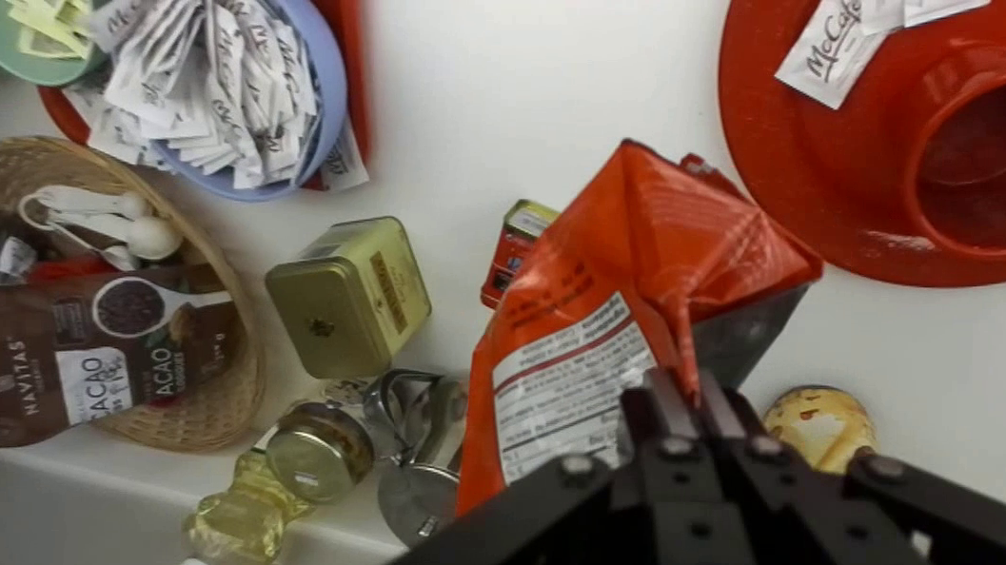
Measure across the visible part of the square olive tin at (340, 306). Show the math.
True size ≈ 10.8 cm
Opposite edges: (288, 331), (419, 270)
Apparent size = √((419 − 288)² + (331 − 270)²) = 145 px
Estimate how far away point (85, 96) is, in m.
0.527
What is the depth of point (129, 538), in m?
0.594
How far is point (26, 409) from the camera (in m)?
0.530
